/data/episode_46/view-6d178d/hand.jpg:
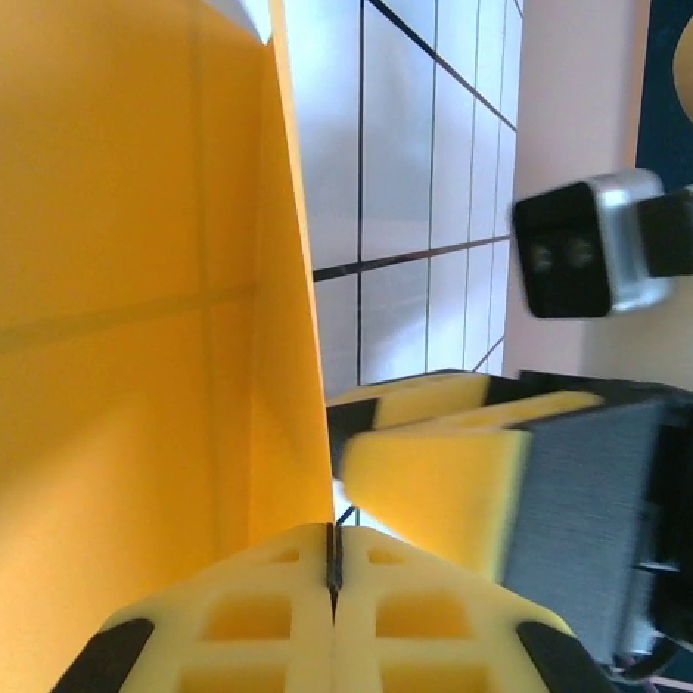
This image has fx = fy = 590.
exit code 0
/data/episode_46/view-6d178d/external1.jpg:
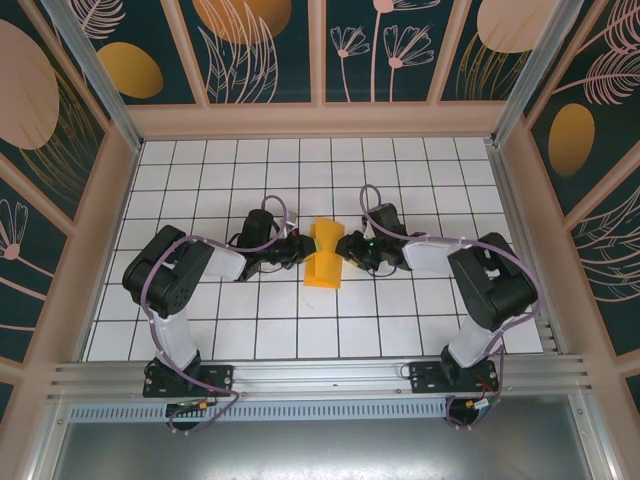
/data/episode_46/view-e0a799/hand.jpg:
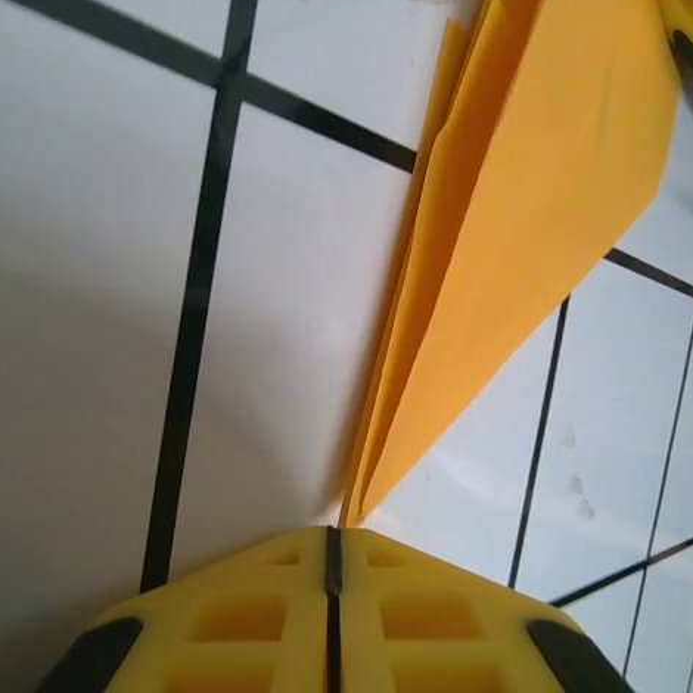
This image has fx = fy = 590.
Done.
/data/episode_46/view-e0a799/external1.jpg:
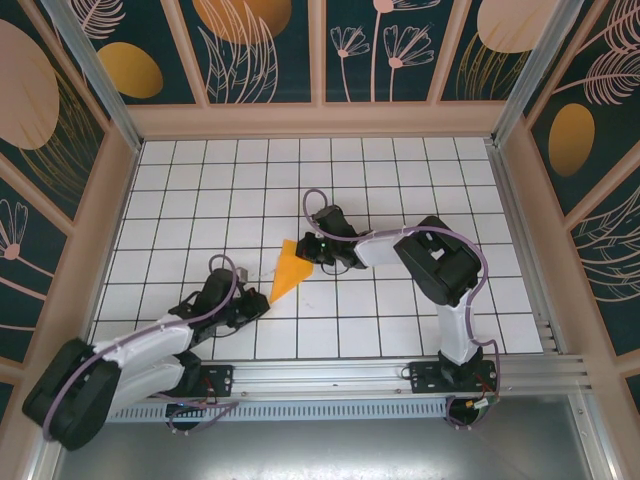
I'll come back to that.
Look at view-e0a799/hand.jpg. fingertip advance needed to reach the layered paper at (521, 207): 5.3 centimeters
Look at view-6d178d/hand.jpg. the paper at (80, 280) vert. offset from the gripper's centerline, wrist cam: up: 3.5 centimeters
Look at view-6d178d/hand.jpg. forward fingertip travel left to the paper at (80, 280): 3.3 centimeters
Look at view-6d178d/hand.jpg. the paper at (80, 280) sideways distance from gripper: left: 4.7 centimeters
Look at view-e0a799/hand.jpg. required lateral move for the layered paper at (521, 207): right
